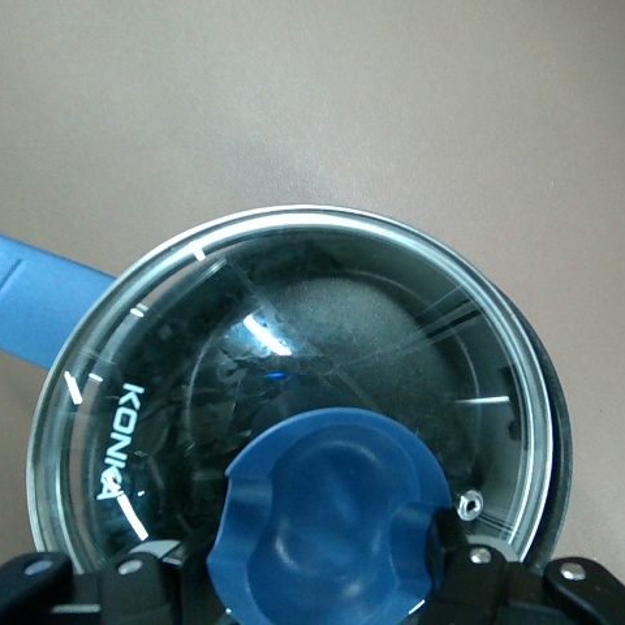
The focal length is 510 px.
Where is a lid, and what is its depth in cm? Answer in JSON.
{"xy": [268, 315], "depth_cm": 17.9}
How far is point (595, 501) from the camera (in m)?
0.273
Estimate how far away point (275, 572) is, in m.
0.125
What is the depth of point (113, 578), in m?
0.104
